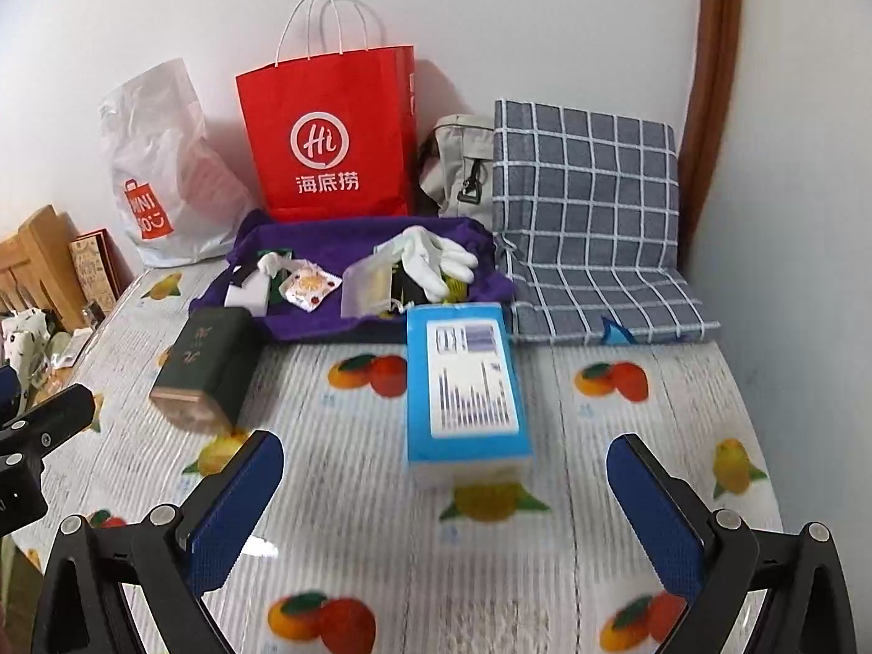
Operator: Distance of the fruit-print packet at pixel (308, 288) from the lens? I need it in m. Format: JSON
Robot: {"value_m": 0.451}
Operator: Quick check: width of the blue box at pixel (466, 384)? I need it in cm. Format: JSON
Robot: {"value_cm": 8.8}
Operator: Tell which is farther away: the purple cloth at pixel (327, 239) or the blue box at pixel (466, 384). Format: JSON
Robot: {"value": "purple cloth"}
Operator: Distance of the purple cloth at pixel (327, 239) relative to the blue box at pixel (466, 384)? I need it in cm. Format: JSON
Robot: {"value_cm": 34.7}
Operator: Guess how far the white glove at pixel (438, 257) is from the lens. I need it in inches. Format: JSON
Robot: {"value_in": 16.3}
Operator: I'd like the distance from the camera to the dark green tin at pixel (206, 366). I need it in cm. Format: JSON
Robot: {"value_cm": 29.8}
